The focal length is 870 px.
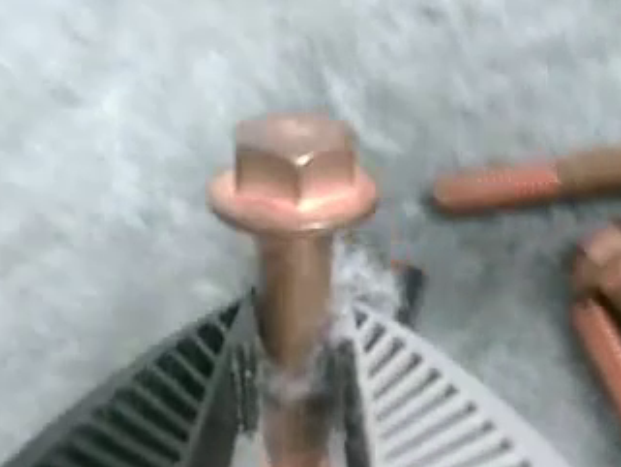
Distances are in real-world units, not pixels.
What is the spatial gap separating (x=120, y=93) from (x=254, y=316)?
0.131 m

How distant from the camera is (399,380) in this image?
0.372 ft

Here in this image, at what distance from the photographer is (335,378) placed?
12.0 cm

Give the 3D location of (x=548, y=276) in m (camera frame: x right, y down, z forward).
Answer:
(0.049, 0.009, 0.183)

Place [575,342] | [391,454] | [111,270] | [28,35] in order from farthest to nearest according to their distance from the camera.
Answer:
[28,35]
[111,270]
[575,342]
[391,454]

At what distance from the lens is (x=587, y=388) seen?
0.173 m

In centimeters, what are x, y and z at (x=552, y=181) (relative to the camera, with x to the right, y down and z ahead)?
(5.1, -1.1, 18.5)

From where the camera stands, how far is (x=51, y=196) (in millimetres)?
227

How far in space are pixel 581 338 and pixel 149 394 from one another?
0.100 metres

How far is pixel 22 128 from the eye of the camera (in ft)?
0.785

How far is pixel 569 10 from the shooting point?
0.207 m

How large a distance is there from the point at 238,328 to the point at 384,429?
28mm

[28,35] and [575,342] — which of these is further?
[28,35]

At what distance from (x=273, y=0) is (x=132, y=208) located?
68 millimetres

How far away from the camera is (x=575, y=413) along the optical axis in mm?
171

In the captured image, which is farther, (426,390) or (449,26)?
(449,26)

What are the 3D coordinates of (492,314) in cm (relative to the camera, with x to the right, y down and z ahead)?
(3.8, 1.7, 18.3)

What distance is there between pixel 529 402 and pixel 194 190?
9.3 centimetres

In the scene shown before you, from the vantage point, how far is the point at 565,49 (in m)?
0.203

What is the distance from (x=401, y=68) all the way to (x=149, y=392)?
0.128 meters

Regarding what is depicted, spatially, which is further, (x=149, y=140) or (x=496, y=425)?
(x=149, y=140)

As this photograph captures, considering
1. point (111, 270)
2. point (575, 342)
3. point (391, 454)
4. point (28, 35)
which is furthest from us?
point (28, 35)

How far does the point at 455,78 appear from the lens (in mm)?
208
